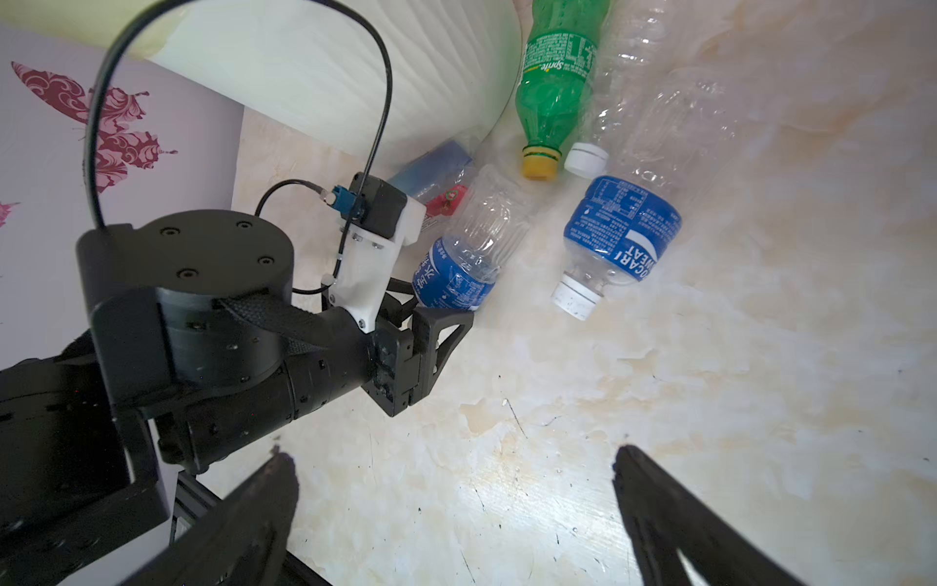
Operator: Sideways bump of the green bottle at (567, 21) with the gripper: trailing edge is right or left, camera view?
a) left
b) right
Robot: a)
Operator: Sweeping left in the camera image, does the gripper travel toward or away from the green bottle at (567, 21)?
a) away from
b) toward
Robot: a)
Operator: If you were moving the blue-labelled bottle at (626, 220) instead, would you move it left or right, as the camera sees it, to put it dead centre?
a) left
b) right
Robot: a)
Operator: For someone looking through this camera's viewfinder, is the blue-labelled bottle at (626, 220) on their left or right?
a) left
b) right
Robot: b)
